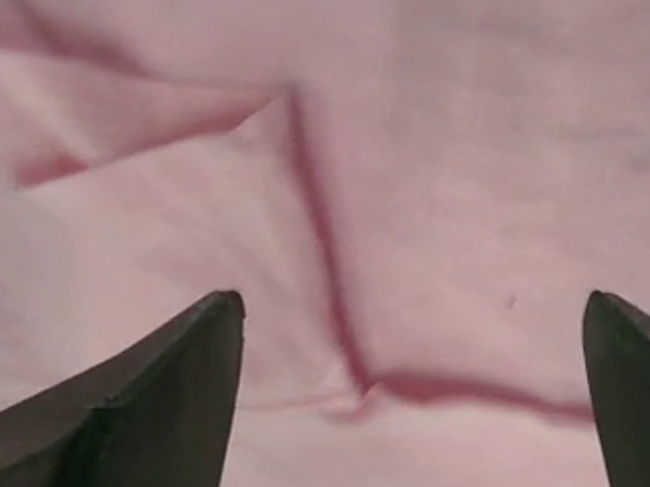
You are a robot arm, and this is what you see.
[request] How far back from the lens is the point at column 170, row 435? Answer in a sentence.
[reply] From where the picture was taken, the point at column 170, row 435 is about 10.9 cm away.
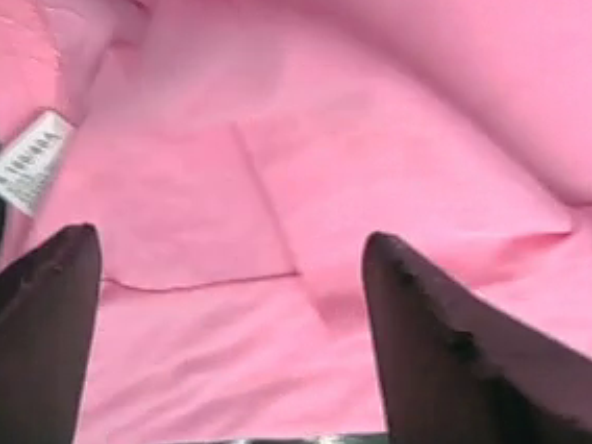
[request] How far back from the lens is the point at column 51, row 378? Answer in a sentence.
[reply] From where the picture was taken, the point at column 51, row 378 is about 11.0 cm away.
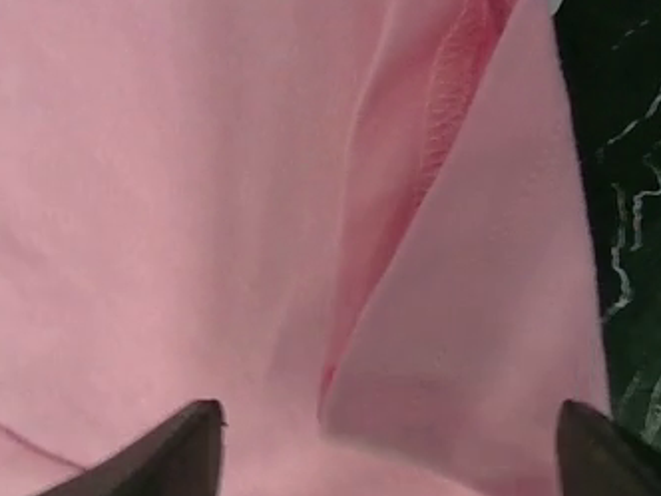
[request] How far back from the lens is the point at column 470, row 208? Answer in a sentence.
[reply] From where the picture was taken, the point at column 470, row 208 is about 14.9 cm away.
